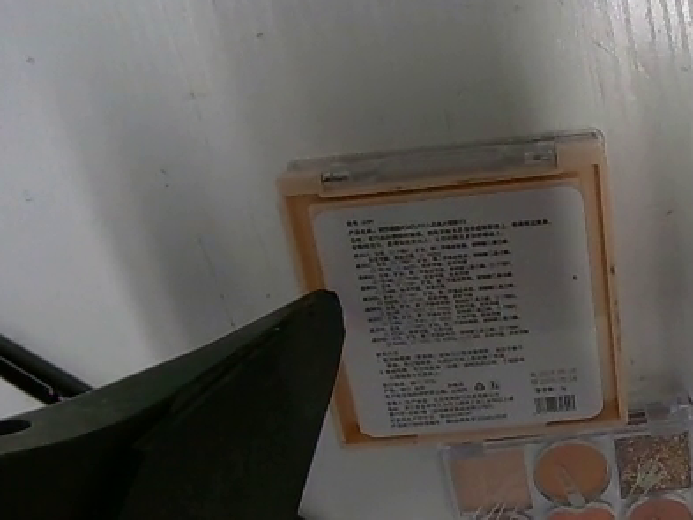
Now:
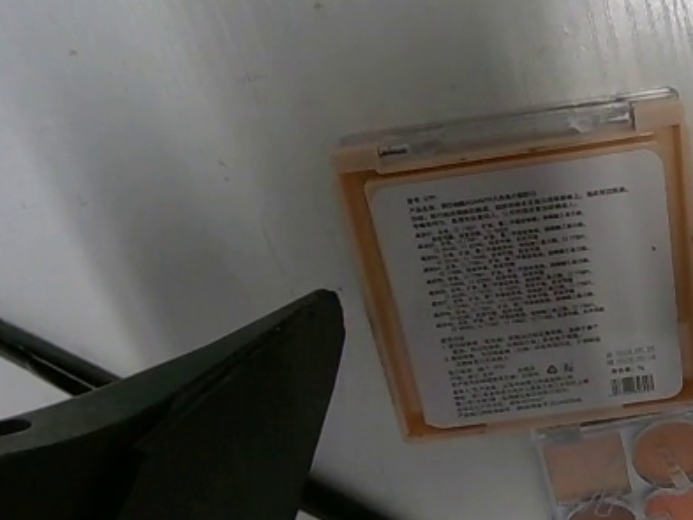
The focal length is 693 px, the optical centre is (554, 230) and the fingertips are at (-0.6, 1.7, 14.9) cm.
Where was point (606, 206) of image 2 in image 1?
[530, 236]
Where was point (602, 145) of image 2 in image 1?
[527, 180]
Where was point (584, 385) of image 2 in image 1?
[510, 402]
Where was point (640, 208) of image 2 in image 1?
[563, 240]
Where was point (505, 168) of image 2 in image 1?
[438, 197]
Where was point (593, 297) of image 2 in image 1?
[518, 319]
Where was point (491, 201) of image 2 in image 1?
[424, 227]
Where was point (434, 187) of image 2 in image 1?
[372, 212]
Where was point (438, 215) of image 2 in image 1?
[375, 238]
